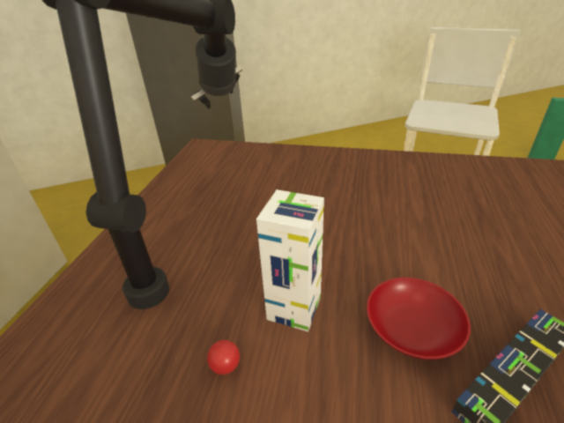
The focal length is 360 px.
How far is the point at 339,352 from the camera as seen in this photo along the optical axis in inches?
19.64

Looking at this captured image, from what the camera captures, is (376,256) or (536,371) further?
(376,256)

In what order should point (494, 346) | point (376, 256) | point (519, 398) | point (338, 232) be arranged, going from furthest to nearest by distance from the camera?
1. point (338, 232)
2. point (376, 256)
3. point (494, 346)
4. point (519, 398)

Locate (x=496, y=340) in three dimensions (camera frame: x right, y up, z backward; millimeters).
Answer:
(305, -183, -505)

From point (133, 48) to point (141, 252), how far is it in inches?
79.47

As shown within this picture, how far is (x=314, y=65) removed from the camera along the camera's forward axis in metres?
2.583

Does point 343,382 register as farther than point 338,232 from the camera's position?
No

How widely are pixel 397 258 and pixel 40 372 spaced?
1.909 feet

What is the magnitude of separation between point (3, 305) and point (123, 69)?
4.756 feet

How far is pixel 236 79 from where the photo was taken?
763mm

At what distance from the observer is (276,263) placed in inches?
18.39

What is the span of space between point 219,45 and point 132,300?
454 mm

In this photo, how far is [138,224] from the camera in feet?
1.651

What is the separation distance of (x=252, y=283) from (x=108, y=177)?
0.285 metres

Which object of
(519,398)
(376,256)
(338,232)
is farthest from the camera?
(338,232)

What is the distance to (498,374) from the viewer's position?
0.429 meters

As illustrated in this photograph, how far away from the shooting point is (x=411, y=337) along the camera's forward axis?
20.08 inches

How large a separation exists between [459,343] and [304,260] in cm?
24.2

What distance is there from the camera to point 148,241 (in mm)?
714

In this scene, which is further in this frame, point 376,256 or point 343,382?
point 376,256

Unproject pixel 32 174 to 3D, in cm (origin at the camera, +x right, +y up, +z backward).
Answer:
(-162.2, 23.7, -230.8)

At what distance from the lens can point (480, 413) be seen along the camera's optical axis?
394mm

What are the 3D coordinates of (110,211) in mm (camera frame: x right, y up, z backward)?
(-227, 1, -471)
